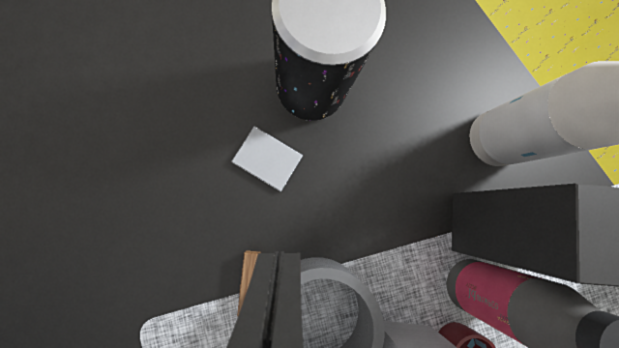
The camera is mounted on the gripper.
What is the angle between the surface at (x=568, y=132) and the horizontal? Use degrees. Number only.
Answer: 90
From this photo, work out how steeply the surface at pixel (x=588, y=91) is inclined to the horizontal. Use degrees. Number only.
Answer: 63
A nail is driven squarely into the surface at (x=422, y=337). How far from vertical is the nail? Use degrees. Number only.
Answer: 90
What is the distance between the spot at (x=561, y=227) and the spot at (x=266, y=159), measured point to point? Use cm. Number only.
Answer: 21
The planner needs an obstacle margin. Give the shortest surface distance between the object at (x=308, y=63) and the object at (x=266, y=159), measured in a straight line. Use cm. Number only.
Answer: 3
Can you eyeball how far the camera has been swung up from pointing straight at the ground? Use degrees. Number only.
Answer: 8
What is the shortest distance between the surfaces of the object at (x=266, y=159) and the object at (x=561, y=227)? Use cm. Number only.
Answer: 15
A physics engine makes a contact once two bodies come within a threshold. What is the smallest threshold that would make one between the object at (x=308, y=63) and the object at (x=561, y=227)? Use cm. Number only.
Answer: 14
